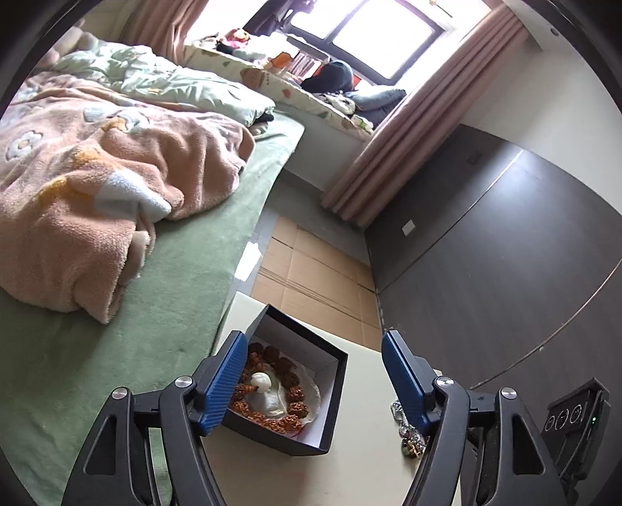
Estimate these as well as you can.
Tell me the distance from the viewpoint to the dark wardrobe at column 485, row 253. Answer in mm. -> 787 mm, roughly.
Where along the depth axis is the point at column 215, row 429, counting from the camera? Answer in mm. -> The camera is 166 mm from the point at column 215, row 429.
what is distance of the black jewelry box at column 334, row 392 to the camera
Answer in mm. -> It's roughly 211 mm from the lens.
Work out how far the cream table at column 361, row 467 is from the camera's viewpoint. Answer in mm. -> About 209 mm from the camera.
